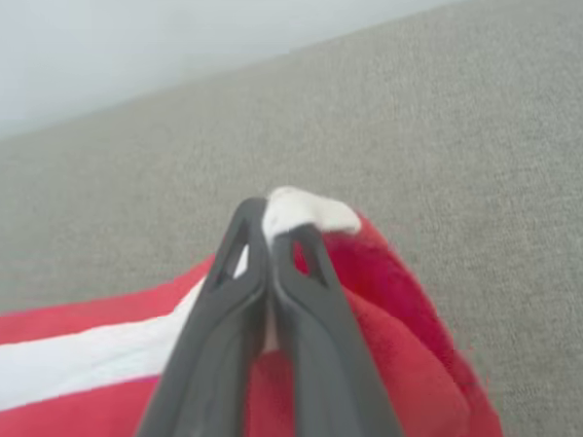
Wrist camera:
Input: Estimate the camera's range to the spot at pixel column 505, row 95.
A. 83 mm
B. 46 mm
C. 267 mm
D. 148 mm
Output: C. 267 mm
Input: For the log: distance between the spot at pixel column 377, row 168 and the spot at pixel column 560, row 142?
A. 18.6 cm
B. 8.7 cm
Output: B. 8.7 cm
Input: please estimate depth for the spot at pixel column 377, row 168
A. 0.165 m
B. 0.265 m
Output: B. 0.265 m
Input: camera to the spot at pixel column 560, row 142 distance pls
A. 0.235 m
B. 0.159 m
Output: A. 0.235 m
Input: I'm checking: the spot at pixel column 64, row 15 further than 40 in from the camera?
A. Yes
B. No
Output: B. No
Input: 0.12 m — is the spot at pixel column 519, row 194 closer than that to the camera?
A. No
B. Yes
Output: A. No
